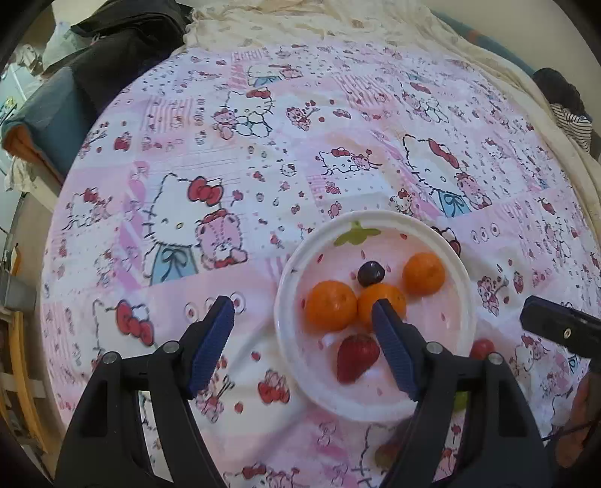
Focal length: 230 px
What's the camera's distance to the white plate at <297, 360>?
The white plate at <297, 360> sits about 16.4 cm away.
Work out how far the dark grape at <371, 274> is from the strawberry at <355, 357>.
Roughly 7.7 cm.
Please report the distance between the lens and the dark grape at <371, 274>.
Maybe 20.3 cm.
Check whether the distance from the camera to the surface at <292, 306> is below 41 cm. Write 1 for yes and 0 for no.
1
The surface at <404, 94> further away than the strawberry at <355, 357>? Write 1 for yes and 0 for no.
1
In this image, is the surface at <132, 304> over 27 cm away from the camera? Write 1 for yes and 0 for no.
0
